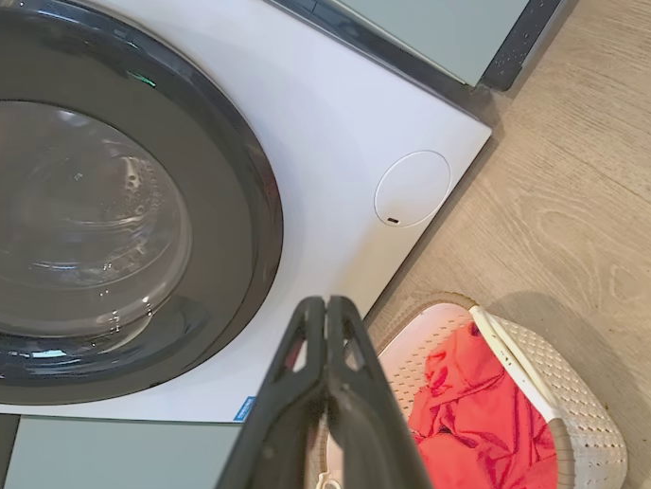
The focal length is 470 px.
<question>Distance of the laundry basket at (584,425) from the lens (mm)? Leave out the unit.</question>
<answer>363</answer>
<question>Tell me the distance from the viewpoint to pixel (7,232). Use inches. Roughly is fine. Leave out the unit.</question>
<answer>20</answer>
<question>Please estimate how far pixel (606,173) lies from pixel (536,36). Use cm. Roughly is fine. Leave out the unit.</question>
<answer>21</answer>
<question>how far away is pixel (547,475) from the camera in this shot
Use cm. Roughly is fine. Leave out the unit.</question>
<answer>41</answer>
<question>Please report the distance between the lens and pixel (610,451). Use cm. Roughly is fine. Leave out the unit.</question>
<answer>37</answer>
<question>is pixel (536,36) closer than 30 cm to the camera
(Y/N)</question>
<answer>N</answer>
